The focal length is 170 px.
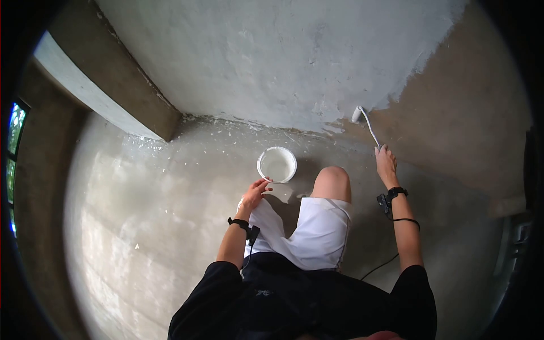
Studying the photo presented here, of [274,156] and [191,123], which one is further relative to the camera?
[191,123]

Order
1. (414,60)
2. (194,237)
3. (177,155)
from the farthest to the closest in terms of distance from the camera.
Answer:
(177,155), (194,237), (414,60)

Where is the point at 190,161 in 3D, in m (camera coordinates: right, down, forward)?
(-0.507, -0.055, 0.982)

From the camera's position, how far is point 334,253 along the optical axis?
1.497 feet

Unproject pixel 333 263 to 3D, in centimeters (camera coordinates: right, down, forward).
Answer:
(18.5, 28.4, 45.4)

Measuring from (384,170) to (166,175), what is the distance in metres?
1.138

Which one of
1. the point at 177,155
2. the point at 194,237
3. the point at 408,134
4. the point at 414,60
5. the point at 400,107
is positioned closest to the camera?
the point at 414,60

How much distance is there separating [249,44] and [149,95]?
2.200ft

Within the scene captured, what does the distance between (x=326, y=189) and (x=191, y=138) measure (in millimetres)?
921

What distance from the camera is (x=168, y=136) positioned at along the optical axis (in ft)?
3.321

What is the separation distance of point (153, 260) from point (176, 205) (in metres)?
0.426

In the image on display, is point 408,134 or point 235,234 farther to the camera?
point 408,134

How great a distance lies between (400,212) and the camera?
41.1 centimetres

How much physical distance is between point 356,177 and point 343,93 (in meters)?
0.579

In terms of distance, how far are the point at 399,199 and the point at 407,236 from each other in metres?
0.134

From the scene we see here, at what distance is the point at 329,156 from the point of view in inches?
39.87

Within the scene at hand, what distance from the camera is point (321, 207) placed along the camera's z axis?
45.6cm

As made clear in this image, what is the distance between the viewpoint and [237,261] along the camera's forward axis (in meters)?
0.417

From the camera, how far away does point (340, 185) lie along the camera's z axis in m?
0.442

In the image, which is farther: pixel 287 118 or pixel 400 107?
pixel 287 118

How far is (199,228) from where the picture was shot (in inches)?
34.13

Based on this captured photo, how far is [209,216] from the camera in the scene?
0.888 metres

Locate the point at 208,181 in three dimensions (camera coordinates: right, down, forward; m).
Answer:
(-0.373, 0.063, 0.955)
